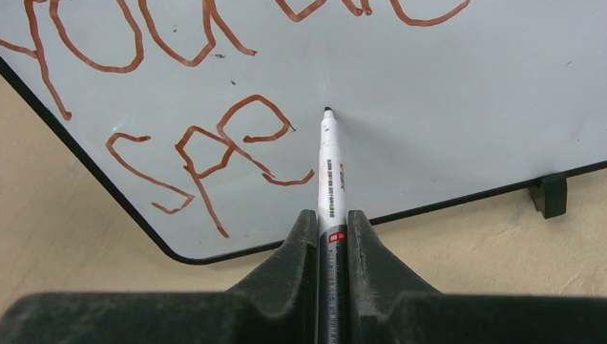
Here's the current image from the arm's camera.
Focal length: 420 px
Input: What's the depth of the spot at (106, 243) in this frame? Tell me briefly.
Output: Roughly 323 mm.
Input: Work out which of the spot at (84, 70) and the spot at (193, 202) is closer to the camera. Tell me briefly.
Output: Closer: the spot at (84, 70)
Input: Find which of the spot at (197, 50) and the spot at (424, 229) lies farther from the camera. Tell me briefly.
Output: The spot at (424, 229) is deeper.
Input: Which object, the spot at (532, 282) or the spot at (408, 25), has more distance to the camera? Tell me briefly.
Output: The spot at (532, 282) is farther.
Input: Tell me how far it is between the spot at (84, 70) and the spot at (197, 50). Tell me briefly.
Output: It's about 51 mm.
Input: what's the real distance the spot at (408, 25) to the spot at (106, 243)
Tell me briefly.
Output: It comes to 270 mm.
